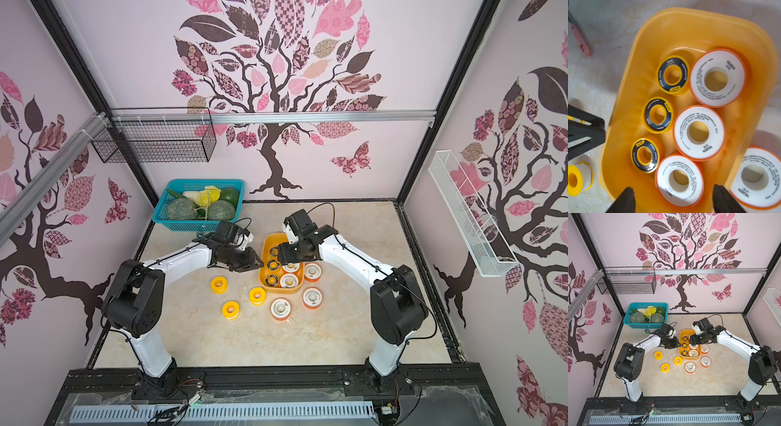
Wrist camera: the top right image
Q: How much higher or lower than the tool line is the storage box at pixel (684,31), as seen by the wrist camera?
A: up 4 in
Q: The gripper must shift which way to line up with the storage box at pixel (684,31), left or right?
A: right
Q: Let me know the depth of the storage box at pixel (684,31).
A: 7 in
